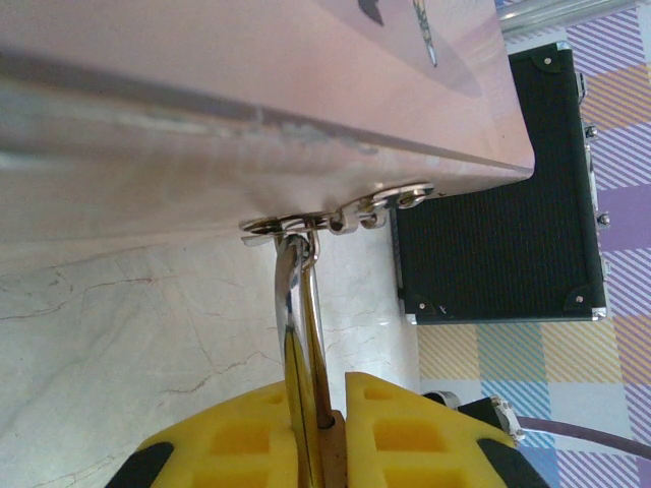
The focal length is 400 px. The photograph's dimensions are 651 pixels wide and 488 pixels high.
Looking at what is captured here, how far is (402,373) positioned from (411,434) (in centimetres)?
43.4

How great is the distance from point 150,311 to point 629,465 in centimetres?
63.2

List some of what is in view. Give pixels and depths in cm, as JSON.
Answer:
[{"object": "black case", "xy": [498, 234], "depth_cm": 43.6}]

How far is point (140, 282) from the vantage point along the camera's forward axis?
0.153 meters

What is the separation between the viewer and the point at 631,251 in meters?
0.537

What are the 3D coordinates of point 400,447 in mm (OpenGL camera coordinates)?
(14, -36, -70)

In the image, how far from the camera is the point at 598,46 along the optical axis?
594 mm

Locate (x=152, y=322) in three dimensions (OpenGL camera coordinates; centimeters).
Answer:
(-6.6, -3.0, -15.6)

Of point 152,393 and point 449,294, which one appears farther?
point 449,294

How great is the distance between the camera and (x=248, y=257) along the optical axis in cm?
21.8

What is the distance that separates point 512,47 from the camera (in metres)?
0.646

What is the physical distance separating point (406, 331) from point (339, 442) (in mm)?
463

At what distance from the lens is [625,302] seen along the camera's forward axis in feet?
1.742

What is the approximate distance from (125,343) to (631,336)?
0.619 m

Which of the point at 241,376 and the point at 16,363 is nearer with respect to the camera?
the point at 16,363

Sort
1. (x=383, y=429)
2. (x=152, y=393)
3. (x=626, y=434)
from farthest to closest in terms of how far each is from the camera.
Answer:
(x=626, y=434) → (x=152, y=393) → (x=383, y=429)

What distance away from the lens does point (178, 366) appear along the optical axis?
16.6 centimetres

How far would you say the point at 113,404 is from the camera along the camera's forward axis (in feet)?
0.449
